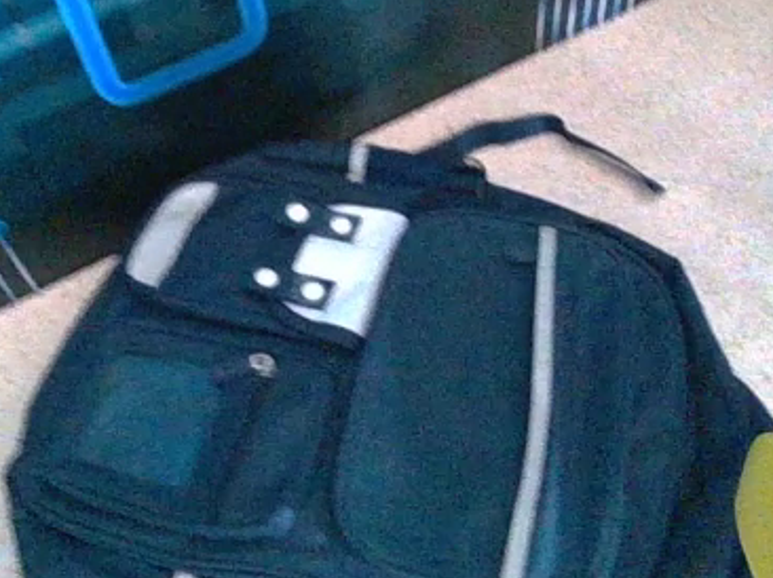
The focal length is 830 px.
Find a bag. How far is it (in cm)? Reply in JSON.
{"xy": [387, 414], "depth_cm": 47.9}
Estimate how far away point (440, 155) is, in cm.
71.2
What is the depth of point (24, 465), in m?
0.493
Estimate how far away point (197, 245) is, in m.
0.588
